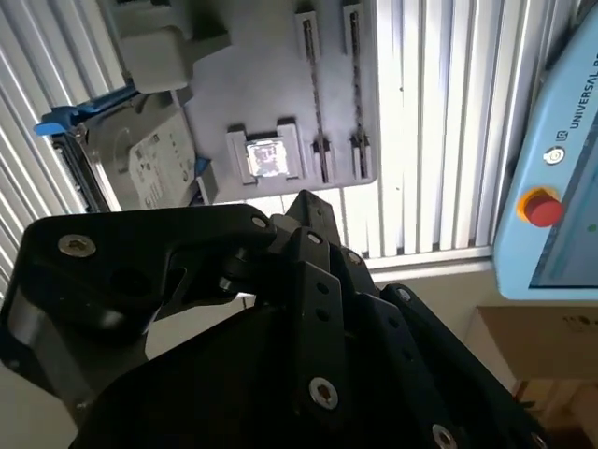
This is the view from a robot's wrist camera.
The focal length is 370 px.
the square silver processor chip at (266, 153) span across: 0.035 m
